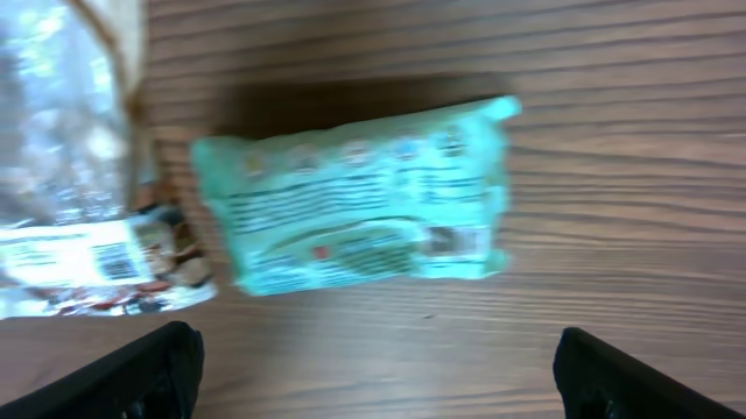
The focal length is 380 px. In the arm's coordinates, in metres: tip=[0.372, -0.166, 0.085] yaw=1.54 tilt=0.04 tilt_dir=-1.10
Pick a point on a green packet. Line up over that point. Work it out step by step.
Green packet: pixel (361, 203)
Where the gripper would land: (379, 216)
Gap right in the picture ≈ -0.006 m
Gap up in the picture ≈ 0.006 m
Picture right, in the arm's axes = (cos(yaw), sin(yaw)) = (cos(1.54), sin(1.54)) = (0.031, 1.000)
Picture up, in the arm's axes = (-sin(yaw), cos(yaw)) = (-1.000, 0.031)
Move = gap right · picture right + gap up · picture up = -0.006 · (0.031, 1.000) + 0.006 · (-1.000, 0.031) = (-0.006, -0.006) m
Target = tip + move = (0.372, -0.166) + (-0.006, -0.006) = (0.366, -0.172) m
Distance to move = √((-0.006)² + (-0.006)²) = 0.008 m
Lined up before moving (within 0.02 m)? 0.008 < 0.02, so yes
